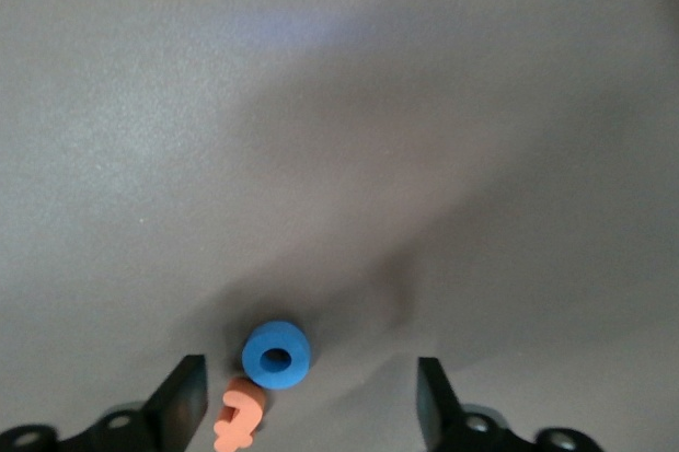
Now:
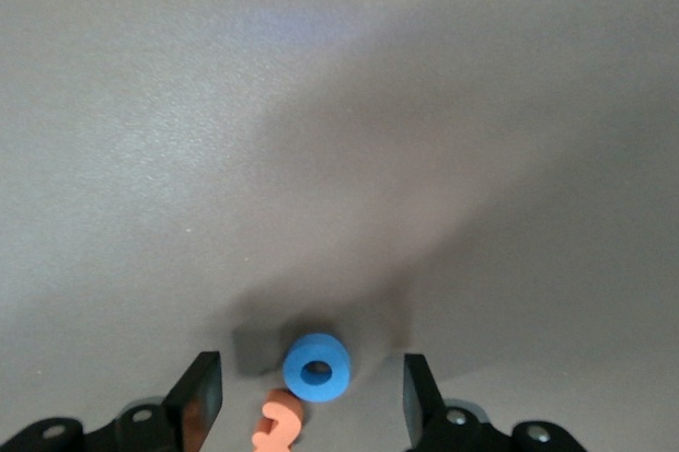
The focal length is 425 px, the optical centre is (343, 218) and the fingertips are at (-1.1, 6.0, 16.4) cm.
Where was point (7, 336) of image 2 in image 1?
out of view
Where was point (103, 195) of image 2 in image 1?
[50, 185]
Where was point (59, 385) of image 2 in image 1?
[13, 381]
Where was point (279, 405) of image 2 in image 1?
[240, 393]
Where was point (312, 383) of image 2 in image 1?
[272, 370]
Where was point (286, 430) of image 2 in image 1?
[247, 418]
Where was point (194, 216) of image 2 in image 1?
[146, 205]
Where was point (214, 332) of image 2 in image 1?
[172, 322]
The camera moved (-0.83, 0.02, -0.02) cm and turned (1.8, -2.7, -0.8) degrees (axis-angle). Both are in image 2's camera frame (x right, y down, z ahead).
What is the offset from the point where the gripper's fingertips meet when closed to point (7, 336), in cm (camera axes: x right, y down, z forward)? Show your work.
Same point in image 1: out of view, so can't triangulate
Depth ≈ 16.6 cm
Right of the camera ≈ -13.3 cm
Down from the camera ≈ 4.7 cm
Offset = (right, down, depth) - fingertips = (-13.3, 4.7, 16.6) - (-1.1, 6.0, 16.4) = (-12.2, -1.3, 0.2) cm
Between the fingers? no
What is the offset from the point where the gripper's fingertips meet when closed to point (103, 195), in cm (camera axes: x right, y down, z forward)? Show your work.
Same point in image 1: (50, 185)
Lens distortion: small
With the camera's turn undone = (50, 185) rotated by (-1.8, 2.7, 0.8) degrees = (80, 195)
Shift in x = 80 - 103 = -23 px
Pixels from centre = 80 - 343 = -263 px
Depth = (focal length · move right - pixels from centre · move ahead) / shift = (425 · (-0.83) - (-263) · (-0.02)) / (-23) = (-352.75 - 5.26) / (-23) = -358.01 / (-23) = 15.6 cm
Right of the camera = (x - centre x) · depth / focal length = (103 - 343) · 15.6 / 425 = -8.8 cm
Down from the camera = (y - centre y) · depth / focal length = (195 - 218) · 15.6 / 425 = -0.8 cm
Offset = (right, down, depth) - fingertips = (-8.8, -0.8, 15.6) - (-1.1, 6.0, 16.4) = (-7.7, -6.8, -0.8) cm
Between the fingers? no
